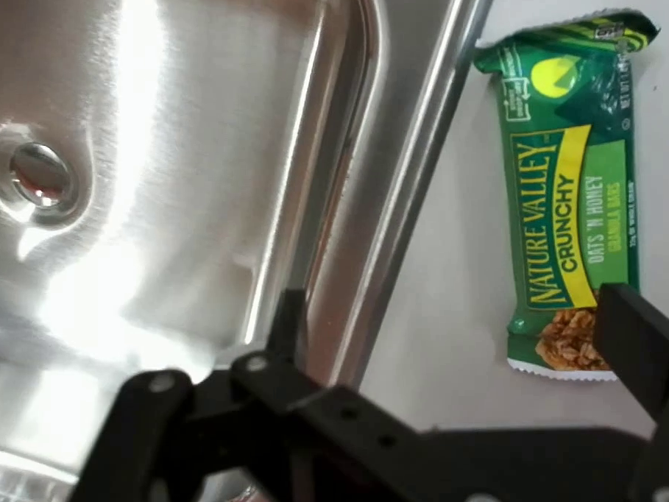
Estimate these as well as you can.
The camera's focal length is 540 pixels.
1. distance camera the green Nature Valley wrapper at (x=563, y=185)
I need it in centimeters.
18.1
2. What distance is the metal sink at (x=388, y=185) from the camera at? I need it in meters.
0.211
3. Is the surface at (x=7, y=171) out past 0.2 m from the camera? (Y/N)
Y
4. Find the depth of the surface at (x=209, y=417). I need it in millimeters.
106
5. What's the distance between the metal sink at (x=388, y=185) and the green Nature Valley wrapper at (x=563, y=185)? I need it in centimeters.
6.4
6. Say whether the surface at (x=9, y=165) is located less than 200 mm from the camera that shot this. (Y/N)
N
